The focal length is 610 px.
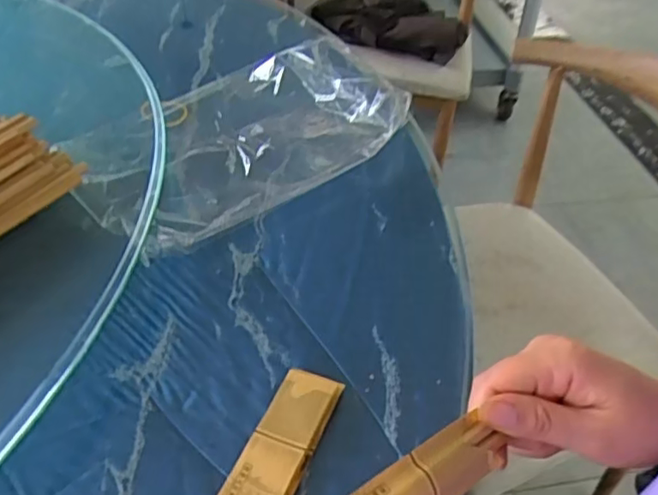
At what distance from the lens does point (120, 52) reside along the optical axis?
61.9cm

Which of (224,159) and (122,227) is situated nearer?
(122,227)

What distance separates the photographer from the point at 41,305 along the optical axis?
414 millimetres

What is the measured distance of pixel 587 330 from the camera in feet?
2.613

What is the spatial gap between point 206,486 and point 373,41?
4.128 ft

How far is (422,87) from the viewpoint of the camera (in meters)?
1.330

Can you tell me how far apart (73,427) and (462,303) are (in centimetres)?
25.4

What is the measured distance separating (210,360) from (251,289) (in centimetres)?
6.4

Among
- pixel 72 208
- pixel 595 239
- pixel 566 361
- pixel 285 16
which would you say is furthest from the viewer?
pixel 595 239

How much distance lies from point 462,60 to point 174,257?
106.3cm

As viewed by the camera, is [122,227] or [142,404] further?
[122,227]

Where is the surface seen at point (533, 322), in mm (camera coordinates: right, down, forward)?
(278, 103, 805)

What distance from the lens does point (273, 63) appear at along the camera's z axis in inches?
22.93

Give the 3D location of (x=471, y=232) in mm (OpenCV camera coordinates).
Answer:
(220, -22, 918)

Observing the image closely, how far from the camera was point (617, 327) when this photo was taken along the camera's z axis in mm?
804

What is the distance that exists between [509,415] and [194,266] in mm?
255

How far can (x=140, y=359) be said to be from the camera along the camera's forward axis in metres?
0.383

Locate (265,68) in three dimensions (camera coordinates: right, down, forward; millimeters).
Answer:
(-60, -171, 587)

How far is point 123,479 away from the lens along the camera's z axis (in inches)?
12.81

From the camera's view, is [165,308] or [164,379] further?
[165,308]

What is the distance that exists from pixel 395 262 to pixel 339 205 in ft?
0.257

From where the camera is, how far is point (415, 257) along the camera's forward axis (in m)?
0.452

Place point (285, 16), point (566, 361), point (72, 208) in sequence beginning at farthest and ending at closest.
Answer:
point (285, 16) → point (72, 208) → point (566, 361)
